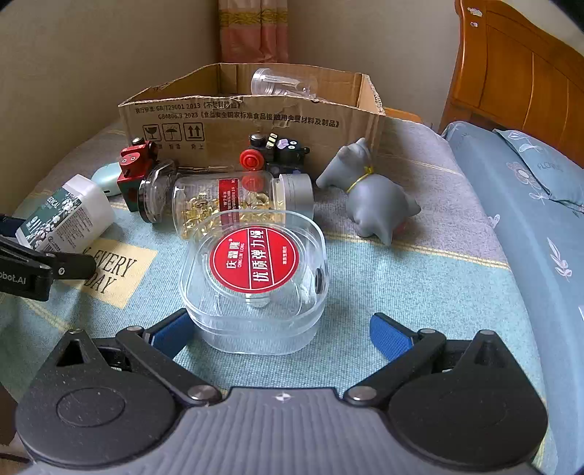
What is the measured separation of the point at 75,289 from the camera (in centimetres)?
15.8

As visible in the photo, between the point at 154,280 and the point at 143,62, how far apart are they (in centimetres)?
59.7

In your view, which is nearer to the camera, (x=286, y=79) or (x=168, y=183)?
(x=168, y=183)

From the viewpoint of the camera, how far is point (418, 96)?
3.128 ft

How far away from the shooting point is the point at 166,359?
0.069m

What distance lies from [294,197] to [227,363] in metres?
0.107

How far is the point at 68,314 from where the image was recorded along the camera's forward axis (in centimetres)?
14.3

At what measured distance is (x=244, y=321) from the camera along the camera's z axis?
111 millimetres

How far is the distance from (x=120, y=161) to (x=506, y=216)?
2.346ft

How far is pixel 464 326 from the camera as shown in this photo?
0.485 feet

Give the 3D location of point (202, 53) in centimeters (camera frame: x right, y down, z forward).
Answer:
(-26.0, -64.1, 68.5)

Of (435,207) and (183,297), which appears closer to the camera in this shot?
(183,297)

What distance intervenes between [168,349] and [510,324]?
0.225 m

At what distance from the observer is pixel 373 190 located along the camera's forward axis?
0.176 metres

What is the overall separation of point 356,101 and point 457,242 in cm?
29.5

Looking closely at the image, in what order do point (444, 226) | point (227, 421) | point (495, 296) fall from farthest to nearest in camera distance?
point (444, 226), point (495, 296), point (227, 421)

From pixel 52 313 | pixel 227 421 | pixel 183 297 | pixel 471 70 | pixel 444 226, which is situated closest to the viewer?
pixel 227 421

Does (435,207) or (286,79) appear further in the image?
(286,79)

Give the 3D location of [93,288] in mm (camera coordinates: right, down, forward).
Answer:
(-135, 27, 160)

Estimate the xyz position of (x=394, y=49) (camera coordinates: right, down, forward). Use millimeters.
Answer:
(467, -838, 835)

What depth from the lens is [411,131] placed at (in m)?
0.360

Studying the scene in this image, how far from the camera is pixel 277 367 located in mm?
134

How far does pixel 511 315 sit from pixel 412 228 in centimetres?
11.3
